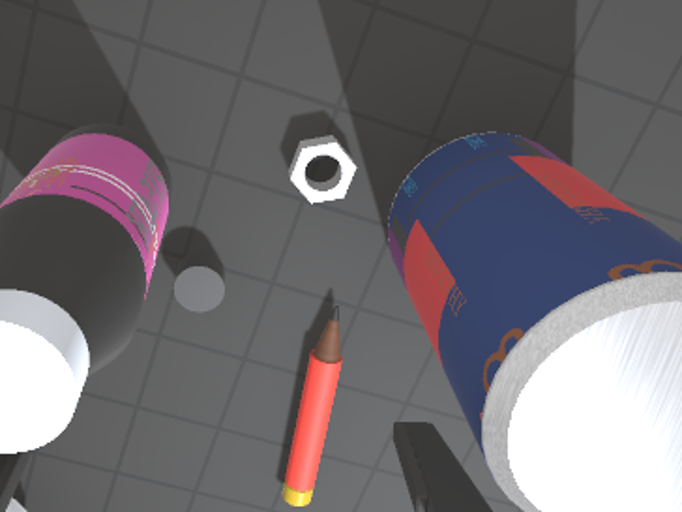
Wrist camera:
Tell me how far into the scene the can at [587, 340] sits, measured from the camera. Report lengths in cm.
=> 15.1 cm
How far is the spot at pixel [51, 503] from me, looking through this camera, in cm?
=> 30.0 cm
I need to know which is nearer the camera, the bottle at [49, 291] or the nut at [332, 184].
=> the bottle
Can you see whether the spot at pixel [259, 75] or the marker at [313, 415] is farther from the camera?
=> the marker at [313, 415]
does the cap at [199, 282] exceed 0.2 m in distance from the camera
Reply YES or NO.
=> YES
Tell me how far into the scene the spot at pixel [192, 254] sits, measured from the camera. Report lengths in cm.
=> 26.3 cm
